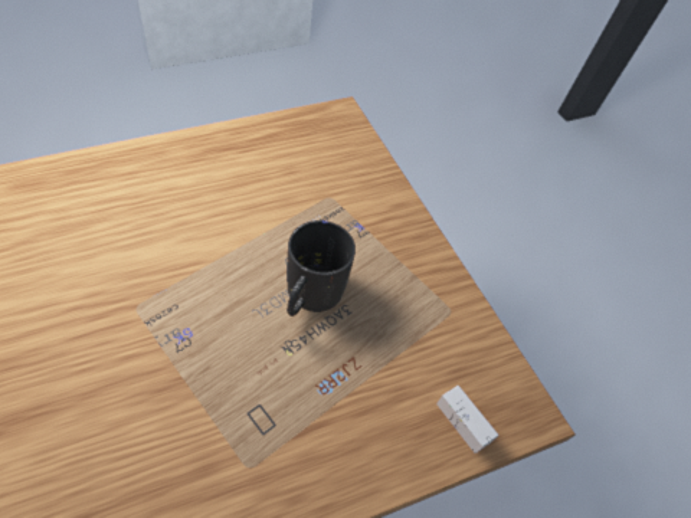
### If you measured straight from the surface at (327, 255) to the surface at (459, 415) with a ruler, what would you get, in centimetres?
27.5

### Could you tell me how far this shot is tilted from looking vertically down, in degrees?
37

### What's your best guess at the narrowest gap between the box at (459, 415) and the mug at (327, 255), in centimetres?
18.3

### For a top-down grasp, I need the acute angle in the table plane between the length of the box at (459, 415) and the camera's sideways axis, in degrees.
55

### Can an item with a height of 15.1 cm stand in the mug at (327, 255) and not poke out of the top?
No

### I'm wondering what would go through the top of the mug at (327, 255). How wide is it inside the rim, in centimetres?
8.1

